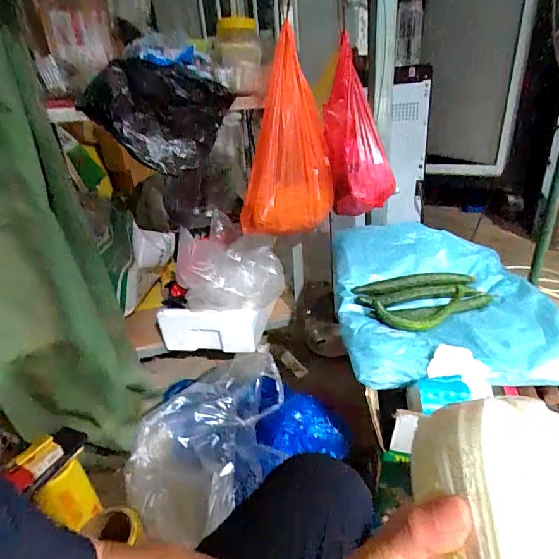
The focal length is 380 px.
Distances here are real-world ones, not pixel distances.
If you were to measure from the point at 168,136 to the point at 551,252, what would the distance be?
5.263 feet

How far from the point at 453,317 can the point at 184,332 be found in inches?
27.57

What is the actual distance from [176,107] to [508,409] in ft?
2.886

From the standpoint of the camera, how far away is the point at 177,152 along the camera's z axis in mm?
937

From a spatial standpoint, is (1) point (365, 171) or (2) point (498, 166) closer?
(1) point (365, 171)

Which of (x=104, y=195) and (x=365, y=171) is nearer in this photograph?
(x=365, y=171)

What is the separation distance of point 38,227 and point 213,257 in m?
0.398

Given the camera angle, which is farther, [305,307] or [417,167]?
[305,307]

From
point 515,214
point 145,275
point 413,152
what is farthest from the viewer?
point 515,214

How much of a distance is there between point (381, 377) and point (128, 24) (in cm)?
103.4

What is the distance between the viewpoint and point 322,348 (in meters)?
1.330

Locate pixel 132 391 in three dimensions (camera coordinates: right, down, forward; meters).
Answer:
(-0.439, 0.333, 1.133)

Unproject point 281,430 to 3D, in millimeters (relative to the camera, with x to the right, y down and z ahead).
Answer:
(4, 335, 841)

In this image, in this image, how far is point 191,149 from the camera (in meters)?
0.930

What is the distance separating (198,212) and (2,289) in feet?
2.525

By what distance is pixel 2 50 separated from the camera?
2.429ft

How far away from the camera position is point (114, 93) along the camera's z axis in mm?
873

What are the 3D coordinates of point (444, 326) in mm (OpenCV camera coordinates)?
(348, 100, 802)

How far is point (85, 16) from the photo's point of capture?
3.459ft

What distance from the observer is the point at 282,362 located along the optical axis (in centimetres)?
126.4

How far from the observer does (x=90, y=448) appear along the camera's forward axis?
3.156ft

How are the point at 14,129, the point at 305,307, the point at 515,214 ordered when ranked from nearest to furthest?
the point at 14,129 < the point at 305,307 < the point at 515,214

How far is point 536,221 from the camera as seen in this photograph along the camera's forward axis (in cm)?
191.6
